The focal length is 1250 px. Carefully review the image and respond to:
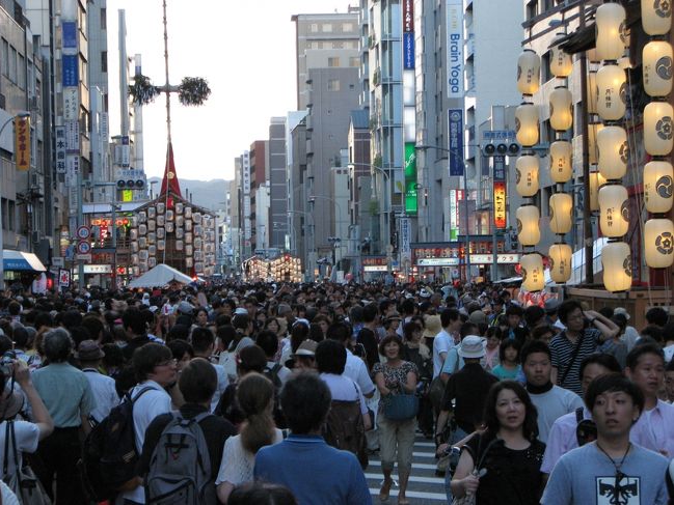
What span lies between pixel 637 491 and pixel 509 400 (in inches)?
43.5

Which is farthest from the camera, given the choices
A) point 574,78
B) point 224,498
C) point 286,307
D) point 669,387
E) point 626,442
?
point 574,78

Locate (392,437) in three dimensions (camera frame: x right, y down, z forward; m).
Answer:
(0.53, 1.78, 12.06)

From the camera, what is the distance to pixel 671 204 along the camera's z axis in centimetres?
2169

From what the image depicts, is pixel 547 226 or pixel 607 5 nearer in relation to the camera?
pixel 607 5

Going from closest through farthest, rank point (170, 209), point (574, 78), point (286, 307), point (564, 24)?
point (286, 307) → point (564, 24) → point (574, 78) → point (170, 209)

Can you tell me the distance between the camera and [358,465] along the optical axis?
210 inches

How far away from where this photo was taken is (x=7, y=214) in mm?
53244

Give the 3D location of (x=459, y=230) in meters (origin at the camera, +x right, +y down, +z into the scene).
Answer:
(6.50, -1.16, 66.44)

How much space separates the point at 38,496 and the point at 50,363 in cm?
203

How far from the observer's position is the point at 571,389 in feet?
32.3

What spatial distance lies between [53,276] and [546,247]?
72.2 ft

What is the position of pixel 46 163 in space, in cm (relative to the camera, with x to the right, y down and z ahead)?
(-1499, -460, 6456)

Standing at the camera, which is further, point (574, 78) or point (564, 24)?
point (574, 78)

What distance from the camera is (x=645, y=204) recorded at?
22.0 metres

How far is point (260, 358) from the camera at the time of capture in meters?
8.30

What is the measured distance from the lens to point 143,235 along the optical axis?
223 ft

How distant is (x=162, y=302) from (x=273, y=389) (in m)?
22.3

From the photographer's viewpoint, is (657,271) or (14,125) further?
(14,125)

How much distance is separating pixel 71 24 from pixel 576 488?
62886 millimetres

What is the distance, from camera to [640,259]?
27956mm

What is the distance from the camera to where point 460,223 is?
217 feet

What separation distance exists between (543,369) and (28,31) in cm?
5452
